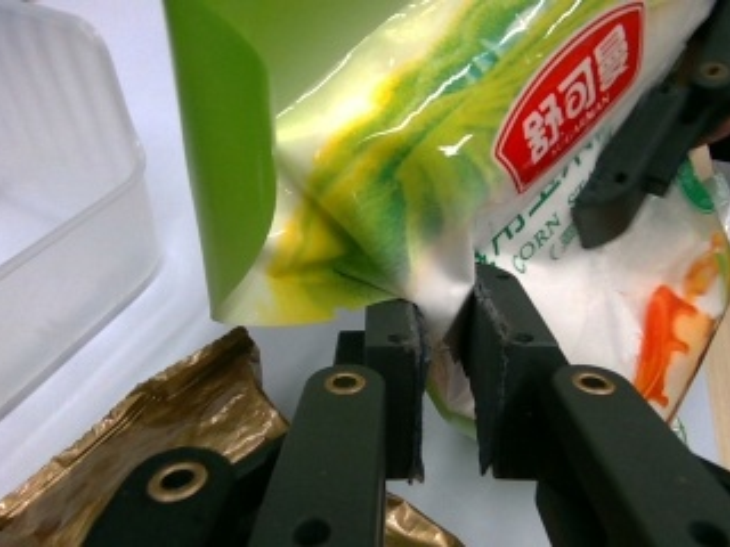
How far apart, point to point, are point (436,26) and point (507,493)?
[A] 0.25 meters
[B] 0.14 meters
B
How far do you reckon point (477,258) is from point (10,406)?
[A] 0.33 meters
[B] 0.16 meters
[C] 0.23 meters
B
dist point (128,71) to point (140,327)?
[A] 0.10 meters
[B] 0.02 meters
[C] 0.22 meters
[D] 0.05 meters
C
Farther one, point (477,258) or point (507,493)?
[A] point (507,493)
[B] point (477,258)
A
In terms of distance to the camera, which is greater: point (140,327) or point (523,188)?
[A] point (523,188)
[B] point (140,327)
B
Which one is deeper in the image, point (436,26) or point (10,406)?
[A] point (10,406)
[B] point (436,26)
A
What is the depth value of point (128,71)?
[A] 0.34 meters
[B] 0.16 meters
A
